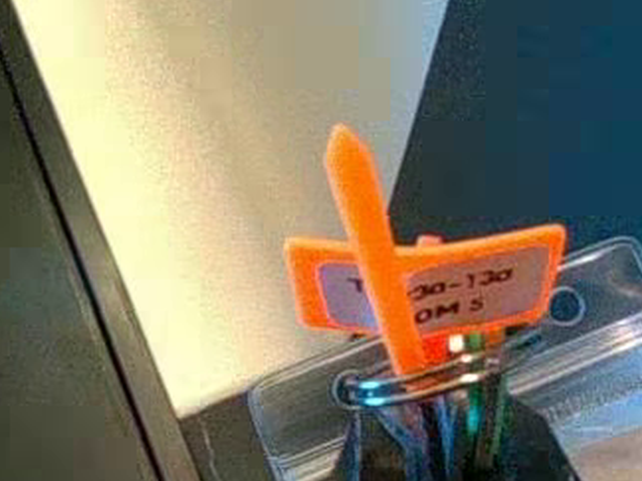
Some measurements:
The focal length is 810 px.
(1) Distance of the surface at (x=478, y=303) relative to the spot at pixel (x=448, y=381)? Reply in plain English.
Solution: 1.0 cm or so.
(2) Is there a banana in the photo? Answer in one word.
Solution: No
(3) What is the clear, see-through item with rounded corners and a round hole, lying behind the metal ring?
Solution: A clear plastic sleeve or holder
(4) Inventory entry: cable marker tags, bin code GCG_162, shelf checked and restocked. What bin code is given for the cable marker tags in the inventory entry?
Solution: The bin code for the cable marker tags is GCG_162.
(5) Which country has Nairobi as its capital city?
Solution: Nairobi is the capital city of Kenya.
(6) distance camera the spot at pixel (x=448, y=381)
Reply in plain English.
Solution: Roughly 7.9 cm.
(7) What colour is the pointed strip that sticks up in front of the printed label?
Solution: Orange
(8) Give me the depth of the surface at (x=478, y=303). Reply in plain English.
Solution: Its depth is about 8.4 cm.
